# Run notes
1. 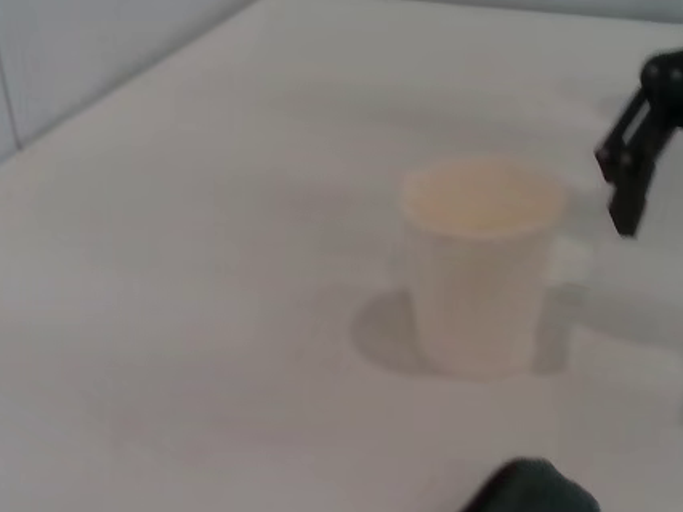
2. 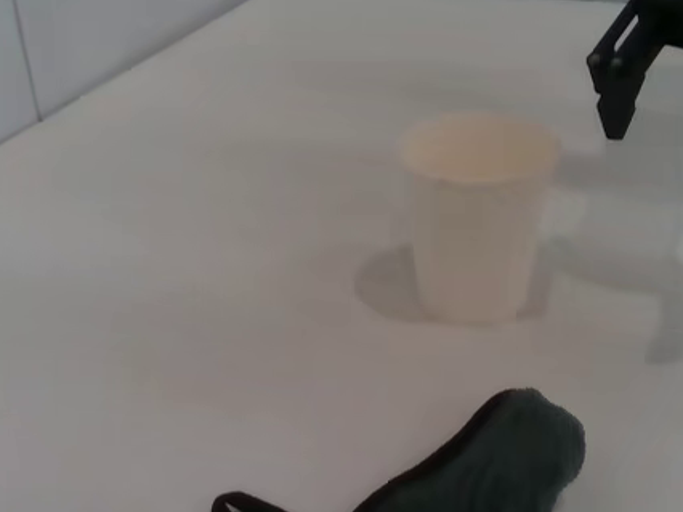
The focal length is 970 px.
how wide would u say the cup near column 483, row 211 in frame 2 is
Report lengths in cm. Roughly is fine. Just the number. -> 6
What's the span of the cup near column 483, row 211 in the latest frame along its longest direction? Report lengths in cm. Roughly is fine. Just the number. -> 10
